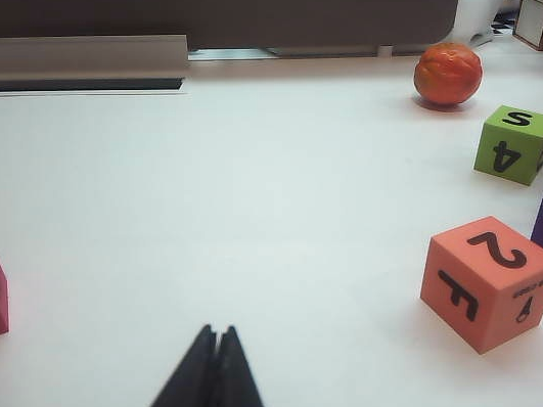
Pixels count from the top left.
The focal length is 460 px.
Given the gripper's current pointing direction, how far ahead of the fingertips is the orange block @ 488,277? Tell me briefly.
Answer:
0.124 m more.
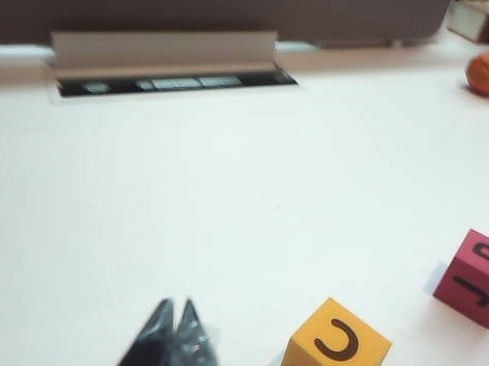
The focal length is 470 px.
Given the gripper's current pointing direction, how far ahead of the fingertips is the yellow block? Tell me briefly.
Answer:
0.138 m more.
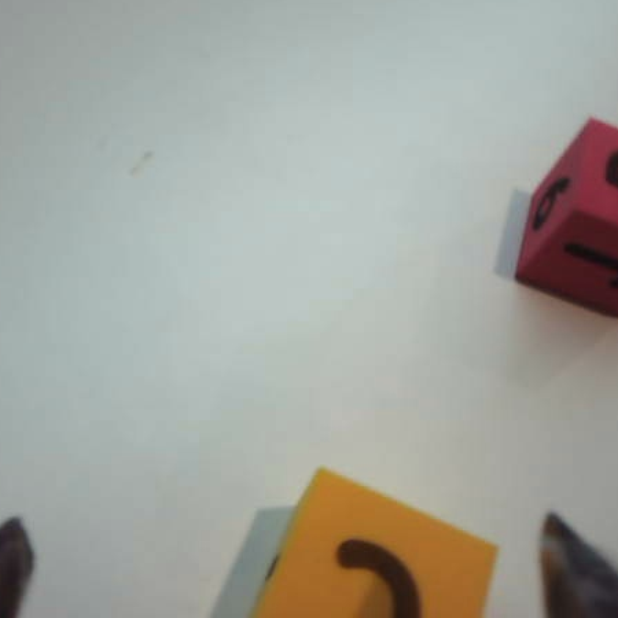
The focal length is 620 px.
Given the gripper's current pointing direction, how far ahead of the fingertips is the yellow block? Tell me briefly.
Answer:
0.036 m more.
